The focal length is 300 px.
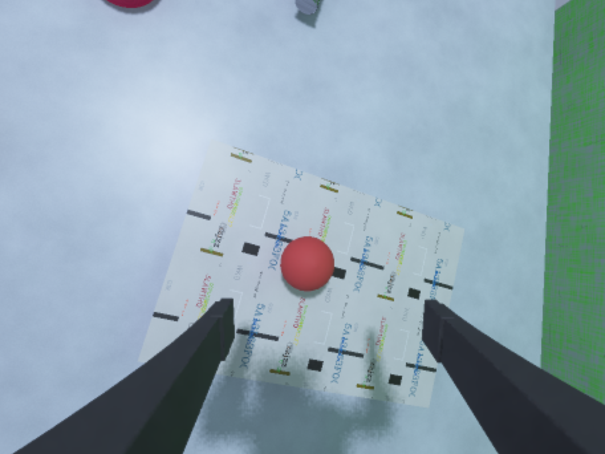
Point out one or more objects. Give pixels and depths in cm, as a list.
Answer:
- ball (307, 263): 20.0 cm
- book (324, 324): 24.2 cm

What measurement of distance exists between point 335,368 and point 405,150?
205 mm

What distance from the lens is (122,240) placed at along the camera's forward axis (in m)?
0.22

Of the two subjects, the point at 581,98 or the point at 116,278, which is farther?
the point at 581,98

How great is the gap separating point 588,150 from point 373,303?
1.131 feet

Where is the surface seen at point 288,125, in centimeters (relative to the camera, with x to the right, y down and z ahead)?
(-1.2, -8.7, 25.3)

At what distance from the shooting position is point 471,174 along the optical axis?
0.30 m

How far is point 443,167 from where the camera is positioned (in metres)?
0.29

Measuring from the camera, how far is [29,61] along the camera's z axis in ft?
0.68

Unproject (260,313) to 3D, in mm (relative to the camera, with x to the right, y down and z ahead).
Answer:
(-32, 66, 229)

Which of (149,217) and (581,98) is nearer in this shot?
(149,217)

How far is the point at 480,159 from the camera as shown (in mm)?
307

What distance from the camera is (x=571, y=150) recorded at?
375 mm

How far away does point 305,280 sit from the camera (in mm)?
202

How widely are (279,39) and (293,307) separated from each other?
0.743 ft

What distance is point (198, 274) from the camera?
218mm

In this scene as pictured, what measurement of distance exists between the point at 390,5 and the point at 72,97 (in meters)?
0.29
